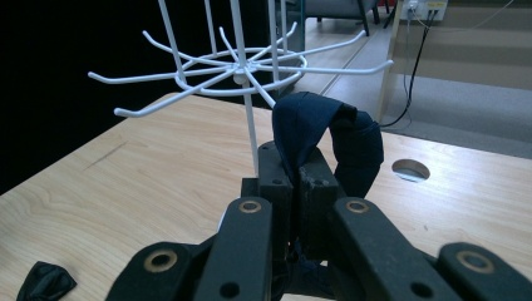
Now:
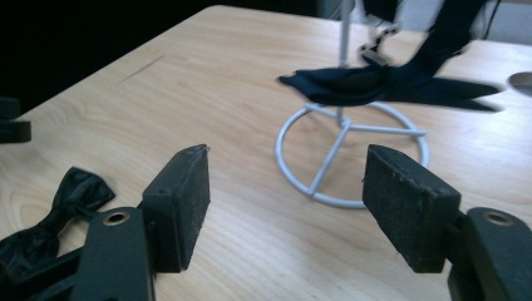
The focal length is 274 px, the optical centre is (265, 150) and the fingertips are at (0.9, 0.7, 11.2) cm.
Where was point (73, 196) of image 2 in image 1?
[36, 290]
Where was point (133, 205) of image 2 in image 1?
[93, 292]
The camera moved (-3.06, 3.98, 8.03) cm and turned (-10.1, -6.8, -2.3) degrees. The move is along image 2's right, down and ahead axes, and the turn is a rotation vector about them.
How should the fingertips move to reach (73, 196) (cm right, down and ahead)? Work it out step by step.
Same point in image 1: (36, 290)
Lens distortion: small
With the camera's turn undone = (36, 290) rotated by (10.1, 6.8, 2.3) degrees = (95, 218)
Parallax in x = 95 - 73 = 22 px
Pixels from centre = 95 - 265 = -170 px
Depth = (focal length × move right - pixels from centre × move ahead) / parallax = (274 × (-3.06) - (-170) × 8.03) / 22 = (-838.44 - (-1365.1)) / 22 = 526.66 / 22 = 23.9 cm
Right of the camera ≈ -17.0 cm
Down from the camera ≈ 4.0 cm
Offset = (right, down, depth) - fingertips = (-17.0, 4.0, 23.9) - (0.9, 0.7, 11.2) = (-17.9, 3.3, 12.7) cm
Between the fingers? no
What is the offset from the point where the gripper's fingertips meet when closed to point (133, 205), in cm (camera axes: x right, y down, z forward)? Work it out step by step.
Same point in image 1: (93, 292)
Lens distortion: small, but there's too little parallax to triangulate reliably
Depth by eye ≈ 24.8 cm
Right of the camera = (x - centre x) × depth / focal length = (133 - 265) × 24.8 / 274 = -11.9 cm
Down from the camera = (y - centre y) × depth / focal length = (205 - 150) × 24.8 / 274 = 5.0 cm
Offset = (right, down, depth) - fingertips = (-11.9, 5.0, 24.8) - (0.9, 0.7, 11.2) = (-12.8, 4.3, 13.6) cm
Between the fingers? no
